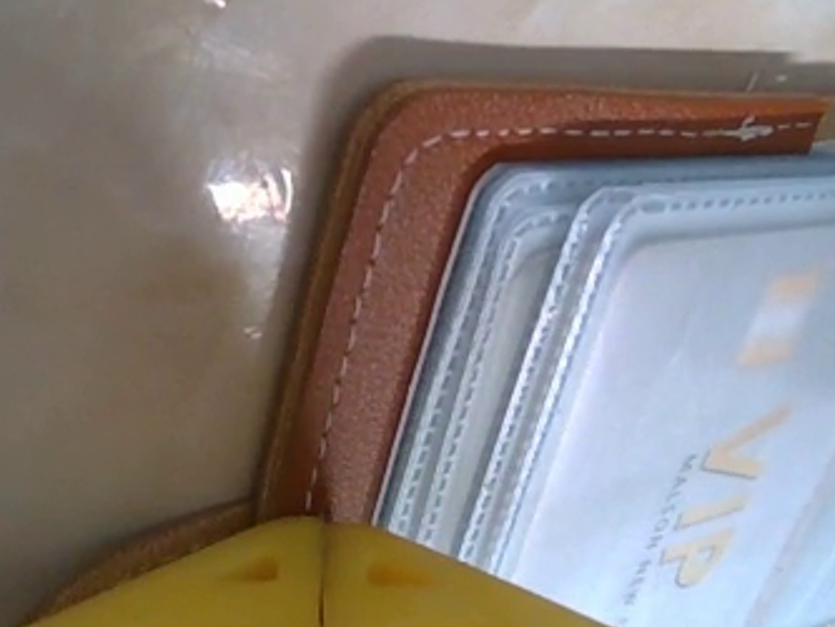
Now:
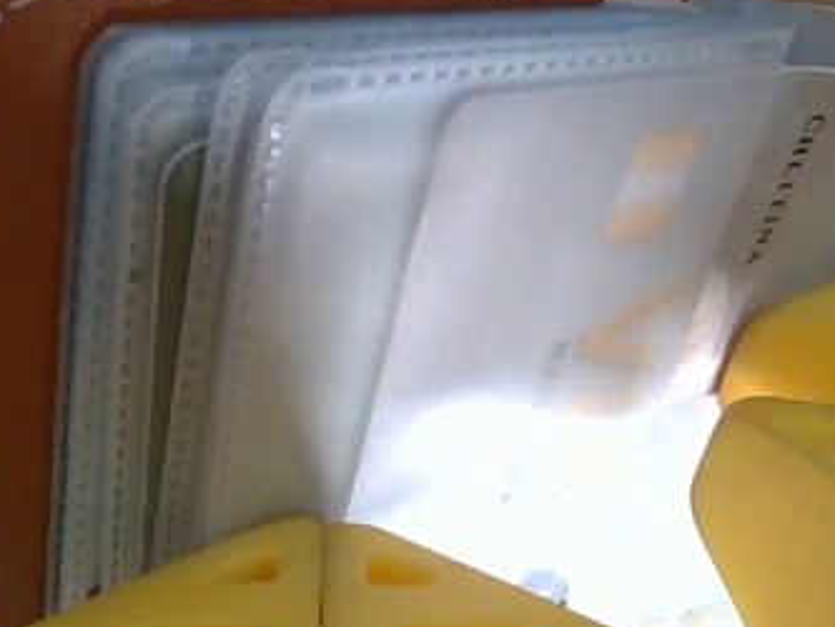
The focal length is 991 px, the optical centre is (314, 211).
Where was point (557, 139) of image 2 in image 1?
[766, 257]
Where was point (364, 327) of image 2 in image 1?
[611, 405]
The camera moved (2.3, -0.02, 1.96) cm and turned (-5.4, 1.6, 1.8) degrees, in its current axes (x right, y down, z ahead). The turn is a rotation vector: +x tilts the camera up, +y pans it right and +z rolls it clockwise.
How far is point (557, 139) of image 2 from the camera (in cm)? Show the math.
In image 1: (766, 257)
Lens distortion: small
Corrected for the turn = (766, 257) rotated by (5.4, -1.6, -1.8) degrees = (733, 150)
Parallax in x = 733 - 557 = 176 px
Pixels from centre = 733 - 314 = 419 px
Depth = (focal length * move right - pixels from centre * move ahead) / parallax = (991 * 2.3 - 419 * 1.96) / 176 = (2279.3 - 821.24) / 176 = 1458.06 / 176 = 8.3 cm
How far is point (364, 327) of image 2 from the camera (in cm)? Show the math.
In image 1: (611, 405)
Lens distortion: small
Corrected for the turn = (611, 405) rotated by (5.4, -1.6, -1.8) degrees = (582, 300)
Parallax in x = 582 - 364 = 218 px
Pixels from centre = 582 - 314 = 268 px
Depth = (focal length * move right - pixels from centre * move ahead) / parallax = (991 * 2.3 - 268 * 1.96) / 218 = (2279.3 - 525.28) / 218 = 1754.02 / 218 = 8.0 cm
